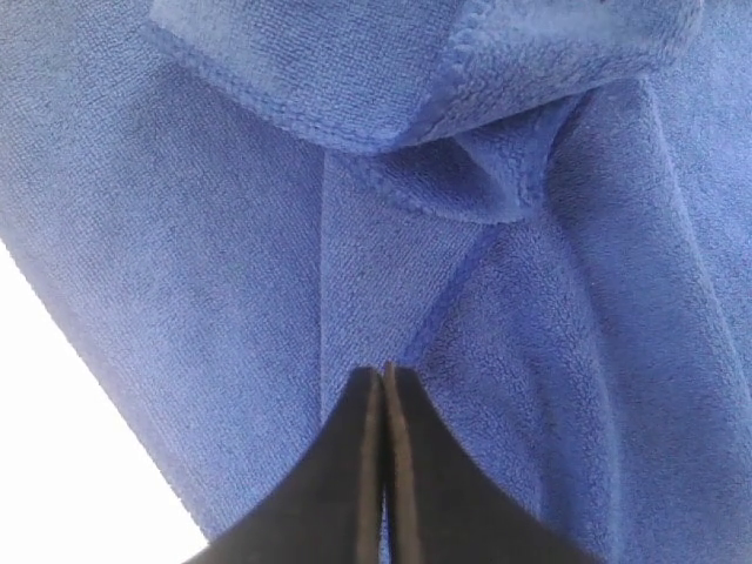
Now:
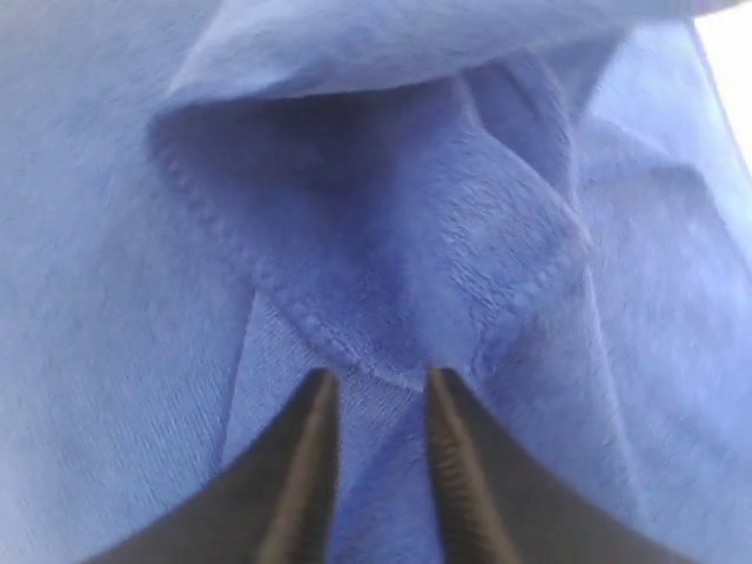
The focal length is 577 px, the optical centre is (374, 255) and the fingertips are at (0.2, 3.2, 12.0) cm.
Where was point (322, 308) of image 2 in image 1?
[383, 161]
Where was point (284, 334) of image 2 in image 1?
[354, 184]
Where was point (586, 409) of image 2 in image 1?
[652, 215]
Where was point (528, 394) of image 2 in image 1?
[595, 211]
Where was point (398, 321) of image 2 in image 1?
[455, 166]
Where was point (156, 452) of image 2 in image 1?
[267, 292]
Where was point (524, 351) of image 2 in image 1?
[580, 173]
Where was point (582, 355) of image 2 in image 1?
[642, 165]
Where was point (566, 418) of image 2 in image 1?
[638, 226]
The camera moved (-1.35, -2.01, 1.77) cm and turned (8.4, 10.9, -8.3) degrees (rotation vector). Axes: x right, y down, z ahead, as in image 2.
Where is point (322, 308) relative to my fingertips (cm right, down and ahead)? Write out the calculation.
Same point in image 1: (383, 161)
Lens distortion: small
Corrected for the turn = (383, 161) rotated by (-8.4, -10.9, 8.3) degrees = (280, 240)
Shift in y = 240 - 308 = -68 px
Pixels from centre = 240 - 255 = -15 px
Depth = (focal length · move down - pixels from centre · move ahead) / shift = (577 · (-2.01) - (-15) · 1.77) / (-68) = (-1159.77 - (-26.55)) / (-68) = -1133.22 / (-68) = 16.7 cm
Right of the camera = (x - centre x) · depth / focal length = (322 - 374) · 16.7 / 577 = -1.5 cm
Down from the camera = (y - centre y) · depth / focal length = (308 - 255) · 16.7 / 577 = 1.5 cm
Offset = (right, down, depth) - fingertips = (-1.5, 1.5, 16.7) - (0.2, 3.2, 12.0) = (-1.7, -1.7, 4.7) cm
Would closing now pinch that exact spot? no
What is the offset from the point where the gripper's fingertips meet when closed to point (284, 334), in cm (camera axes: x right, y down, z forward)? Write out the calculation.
Same point in image 1: (354, 184)
Lens distortion: small
Corrected for the turn = (354, 184) rotated by (-8.4, -10.9, 8.3) degrees = (247, 258)
Shift in y = 258 - 334 = -76 px
Pixels from centre = 258 - 255 = 3 px
Depth = (focal length · move down - pixels from centre · move ahead) / shift = (577 · (-2.01) - 3 · 1.77) / (-76) = (-1159.77 - 5.31) / (-76) = -1165.08 / (-76) = 15.3 cm
Right of the camera = (x - centre x) · depth / focal length = (284 - 374) · 15.3 / 577 = -2.4 cm
Down from the camera = (y - centre y) · depth / focal length = (334 - 255) · 15.3 / 577 = 2.1 cm
Offset = (right, down, depth) - fingertips = (-2.4, 2.1, 15.3) - (0.2, 3.2, 12.0) = (-2.6, -1.1, 3.3) cm
Would closing now pinch that exact spot? no
